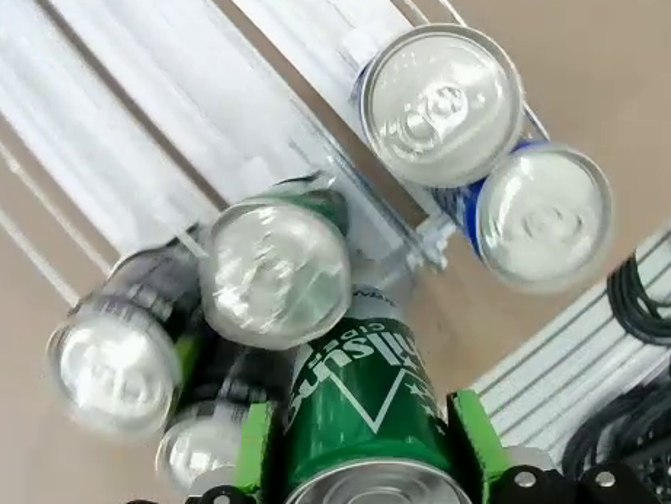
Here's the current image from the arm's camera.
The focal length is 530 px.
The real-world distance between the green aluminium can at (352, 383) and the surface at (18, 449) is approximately 375 millimetres.
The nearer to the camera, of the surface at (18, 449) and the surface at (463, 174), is the surface at (463, 174).
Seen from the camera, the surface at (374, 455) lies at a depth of 116 millimetres.
